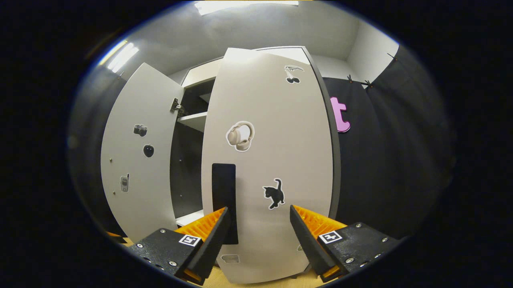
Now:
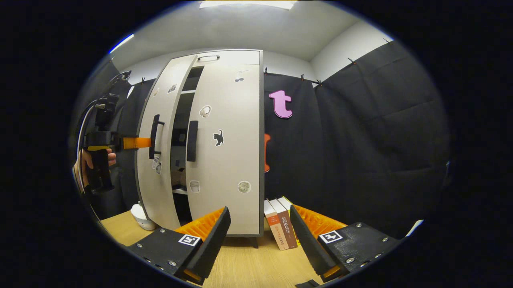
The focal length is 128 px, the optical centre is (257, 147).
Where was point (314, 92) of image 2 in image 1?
[367, 96]
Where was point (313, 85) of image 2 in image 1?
[364, 87]
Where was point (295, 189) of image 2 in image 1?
[352, 217]
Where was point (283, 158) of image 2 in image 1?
[344, 182]
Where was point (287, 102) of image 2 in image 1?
[342, 112]
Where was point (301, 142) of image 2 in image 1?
[363, 161]
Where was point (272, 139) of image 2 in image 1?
hidden
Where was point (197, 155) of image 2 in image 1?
[239, 210]
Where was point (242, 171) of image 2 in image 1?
hidden
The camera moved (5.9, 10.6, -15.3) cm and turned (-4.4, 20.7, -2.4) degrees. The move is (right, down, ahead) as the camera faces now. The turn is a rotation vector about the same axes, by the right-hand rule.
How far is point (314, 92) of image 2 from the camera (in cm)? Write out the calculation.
Match in image 1: (367, 96)
Lens distortion: too large to triangulate
Estimated depth ≈ 99.9 cm
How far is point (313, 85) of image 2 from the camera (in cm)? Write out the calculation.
Match in image 1: (364, 87)
Lens distortion: too large to triangulate
Estimated depth ≈ 107.5 cm
